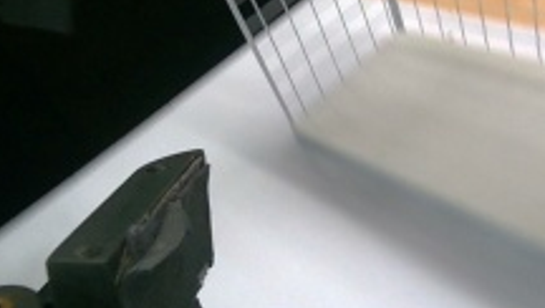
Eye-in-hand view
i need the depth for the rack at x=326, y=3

around 64.7 centimeters

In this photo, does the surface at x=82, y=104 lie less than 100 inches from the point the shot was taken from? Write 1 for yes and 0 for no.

1

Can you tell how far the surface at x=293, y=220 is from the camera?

around 42.6 centimeters

